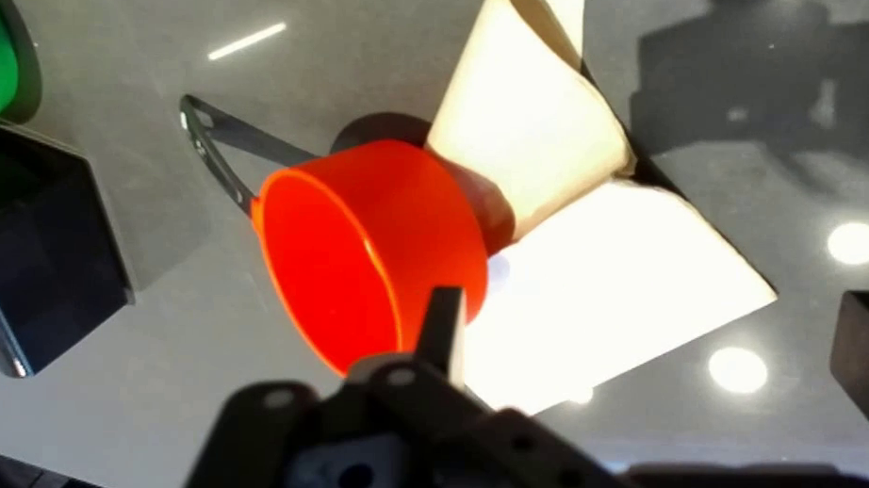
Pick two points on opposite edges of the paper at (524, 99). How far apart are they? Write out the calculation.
Physical span ≈ 5.7 cm
Edge pixels: (434, 122), (590, 83)
Span in the image = √((590 − 434)² + (122 − 83)²) = 161 px
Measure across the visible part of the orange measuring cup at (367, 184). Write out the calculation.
Physical span ≈ 7.2 cm
Edge pixels: (261, 245), (426, 152)
Span in the image = √((426 − 261)² + (245 − 152)²) = 189 px
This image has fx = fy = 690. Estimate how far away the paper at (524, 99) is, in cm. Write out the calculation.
Distance = focal length × physical span ÷ span in the image = 690 × 5.7 ÷ 161 = 24.4 cm
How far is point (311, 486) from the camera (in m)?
0.109
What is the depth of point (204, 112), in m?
0.314
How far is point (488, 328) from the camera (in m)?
0.306
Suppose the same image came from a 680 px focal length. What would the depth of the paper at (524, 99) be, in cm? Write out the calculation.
Distance = focal length × physical span ÷ span in the image = 680 × 5.7 ÷ 161 = 24.1 cm
